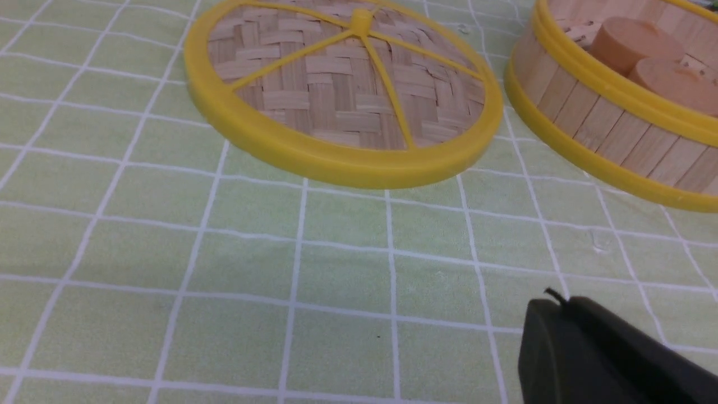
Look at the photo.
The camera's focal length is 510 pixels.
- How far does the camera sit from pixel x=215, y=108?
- Around 290 mm.
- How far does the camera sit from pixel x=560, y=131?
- Around 360 mm.
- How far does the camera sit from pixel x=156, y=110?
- Around 301 mm.
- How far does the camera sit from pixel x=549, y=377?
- Around 92 mm.
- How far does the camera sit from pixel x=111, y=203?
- Around 245 mm.
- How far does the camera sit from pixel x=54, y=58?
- Around 314 mm.
